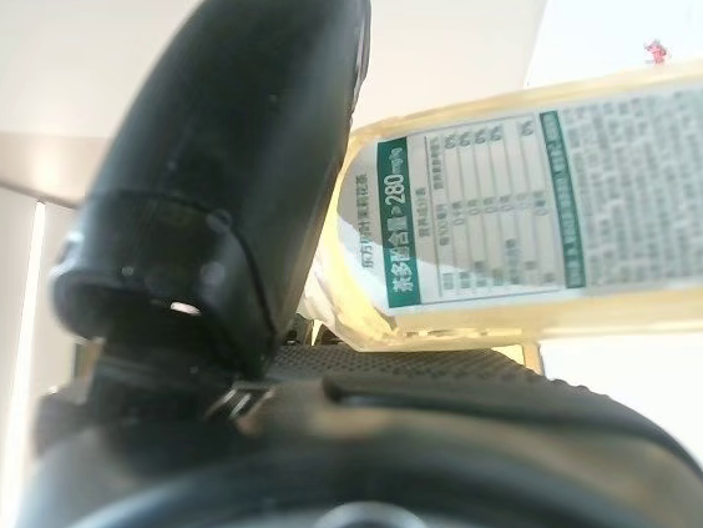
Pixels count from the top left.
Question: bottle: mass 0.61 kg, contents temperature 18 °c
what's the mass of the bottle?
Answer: 0.61 kg

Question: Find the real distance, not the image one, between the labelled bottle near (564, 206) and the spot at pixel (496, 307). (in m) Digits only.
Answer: 0.025

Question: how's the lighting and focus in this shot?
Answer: it's bright and washed out in places, and a bit soft and blurry overall.

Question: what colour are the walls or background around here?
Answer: mostly white

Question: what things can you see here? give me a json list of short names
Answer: ["bottle with a green and white label", "black gripper finger", "dark textured surface", "small red thing"]

